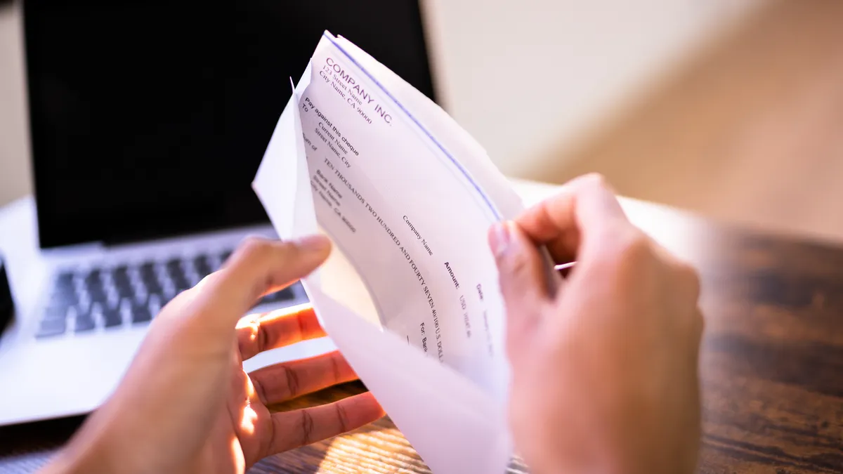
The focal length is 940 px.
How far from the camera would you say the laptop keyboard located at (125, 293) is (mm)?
Maybe 677 millimeters.
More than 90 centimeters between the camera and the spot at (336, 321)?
no
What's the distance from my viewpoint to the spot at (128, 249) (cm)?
Depth: 75.8 centimeters.
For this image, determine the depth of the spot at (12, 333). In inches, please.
The depth is 25.6 inches.
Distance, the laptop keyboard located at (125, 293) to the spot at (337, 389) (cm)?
Roughly 18.9 centimeters in a straight line.
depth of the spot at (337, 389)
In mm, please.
The spot at (337, 389) sits about 594 millimeters away.
